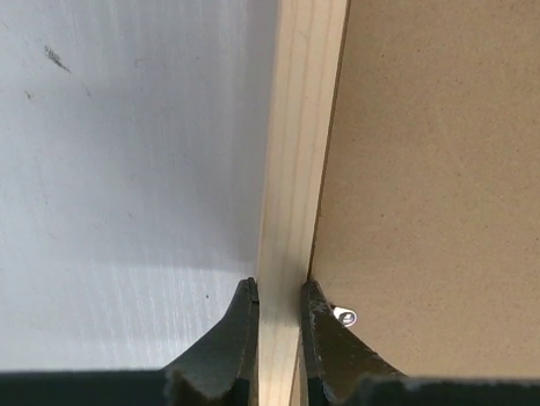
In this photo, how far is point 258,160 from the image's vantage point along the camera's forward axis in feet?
0.44

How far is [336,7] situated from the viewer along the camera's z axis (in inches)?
4.23

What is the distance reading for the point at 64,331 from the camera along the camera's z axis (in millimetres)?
162

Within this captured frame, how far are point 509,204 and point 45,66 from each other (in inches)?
5.58

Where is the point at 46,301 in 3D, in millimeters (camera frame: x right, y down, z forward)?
(-80, 35, 156)

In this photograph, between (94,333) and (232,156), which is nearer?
(232,156)

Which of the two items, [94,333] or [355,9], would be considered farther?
[94,333]

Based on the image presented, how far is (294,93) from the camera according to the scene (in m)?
0.12

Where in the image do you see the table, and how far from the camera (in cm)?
(89, 127), 13.0 cm

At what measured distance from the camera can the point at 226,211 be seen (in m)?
0.14

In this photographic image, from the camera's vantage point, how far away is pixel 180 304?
0.519 ft

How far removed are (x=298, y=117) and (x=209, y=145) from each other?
0.099 feet

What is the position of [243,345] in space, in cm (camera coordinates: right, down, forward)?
(-0.6, 2.9, 8.6)

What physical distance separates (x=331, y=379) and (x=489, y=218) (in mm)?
98

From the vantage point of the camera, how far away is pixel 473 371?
0.17m

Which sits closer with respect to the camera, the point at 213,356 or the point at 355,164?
the point at 213,356

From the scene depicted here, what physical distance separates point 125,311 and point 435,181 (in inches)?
4.54

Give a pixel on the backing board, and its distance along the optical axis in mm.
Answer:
(495,186), 135 mm

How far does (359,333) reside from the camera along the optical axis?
160mm
